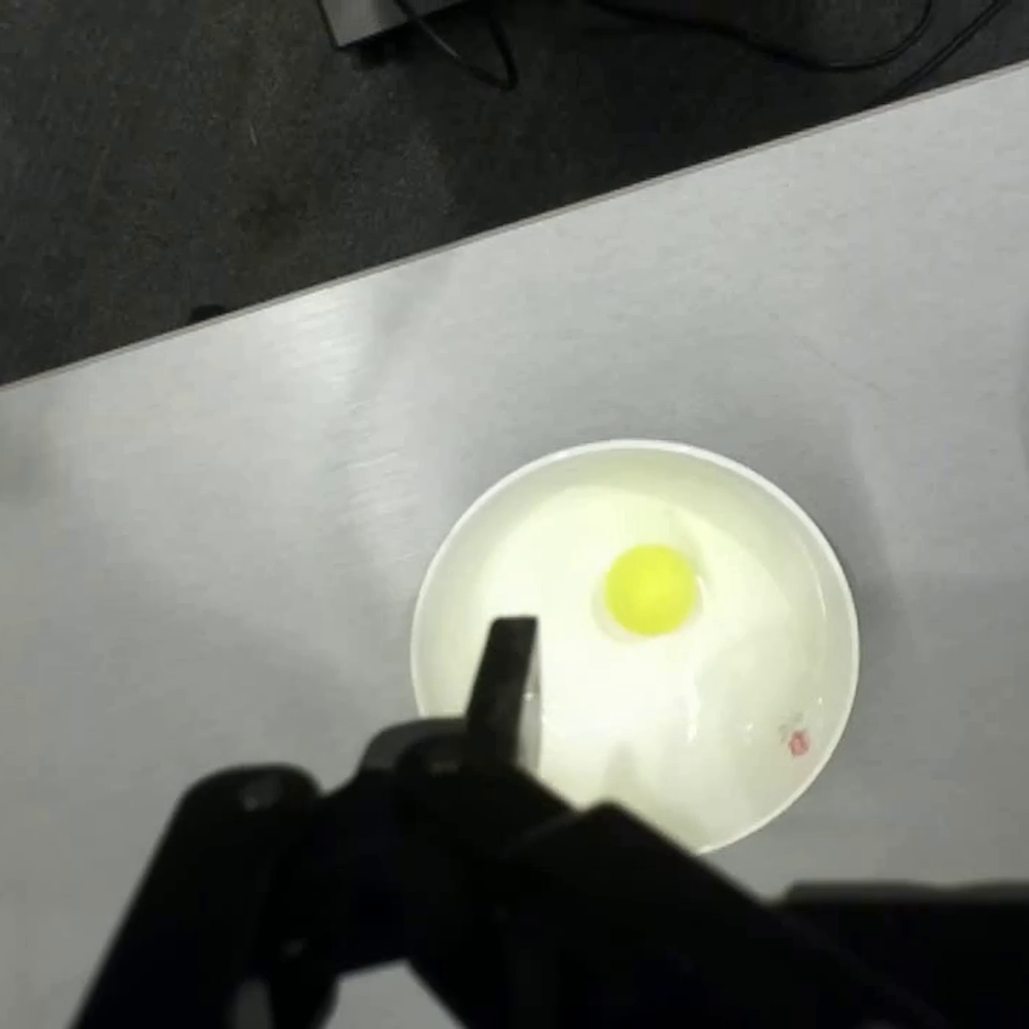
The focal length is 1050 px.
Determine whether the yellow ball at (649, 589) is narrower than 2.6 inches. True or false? true
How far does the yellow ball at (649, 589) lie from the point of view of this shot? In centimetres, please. Roughly 44.5 centimetres.
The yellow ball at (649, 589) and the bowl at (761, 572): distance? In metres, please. Around 0.051 metres.
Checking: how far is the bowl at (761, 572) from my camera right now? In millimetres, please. Depth: 458 millimetres.
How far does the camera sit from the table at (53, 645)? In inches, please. Maybe 19.6 inches.
